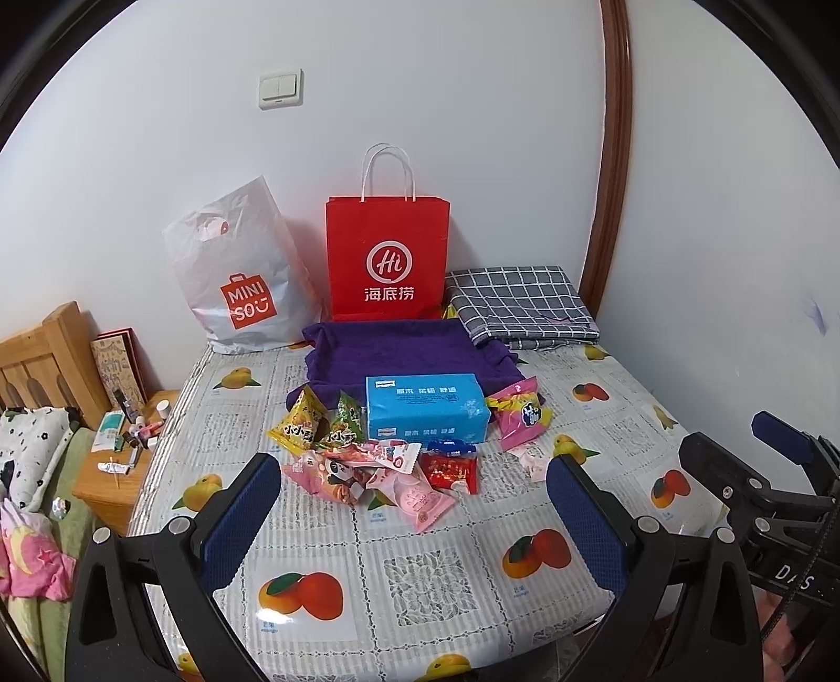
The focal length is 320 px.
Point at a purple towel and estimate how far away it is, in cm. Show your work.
Position in the image: (351, 351)
Edges: (308, 367), (508, 350)
Apparent size = √((508 - 308)² + (367 - 350)²) = 201 px
Physical size ≈ 34.5 cm
Depth = focal length · physical size / apparent size = 320 · 34.5 / 201 = 54.9 cm
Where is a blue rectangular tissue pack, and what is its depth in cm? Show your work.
Position in the image: (421, 408)
Edges: (367, 411), (487, 407)
Apparent size = √((487 - 367)² + (411 - 407)²) = 120 px
Physical size ≈ 14.9 cm
Depth = focal length · physical size / apparent size = 320 · 14.9 / 120 = 39.7 cm
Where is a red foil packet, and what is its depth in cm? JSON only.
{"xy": [444, 472], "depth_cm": 35.6}
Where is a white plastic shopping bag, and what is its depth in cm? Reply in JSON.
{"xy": [243, 278], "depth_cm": 48.7}
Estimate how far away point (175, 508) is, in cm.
28.1
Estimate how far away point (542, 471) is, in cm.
37.2
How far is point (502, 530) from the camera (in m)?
0.31
